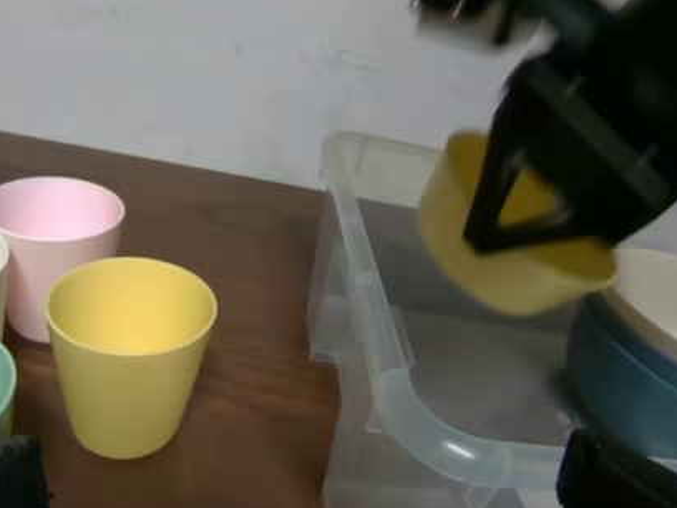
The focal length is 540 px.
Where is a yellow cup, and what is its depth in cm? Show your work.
Pixel: (131, 309)
Edge pixels: (86, 445), (148, 259)
Size in pixels = sqrt((148 - 86)^2 + (445 - 259)^2) = 196 px
Actual size: about 9.9 cm
Distance from the camera = focal length * actual size / size in pixels = 540 * 9.9 / 196 = 27.3 cm
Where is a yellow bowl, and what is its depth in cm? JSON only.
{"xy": [523, 279], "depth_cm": 25.9}
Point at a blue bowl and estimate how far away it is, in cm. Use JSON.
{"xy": [647, 412], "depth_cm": 31.7}
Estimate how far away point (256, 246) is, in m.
0.49
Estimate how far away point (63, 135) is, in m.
0.58
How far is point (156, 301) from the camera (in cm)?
29.0
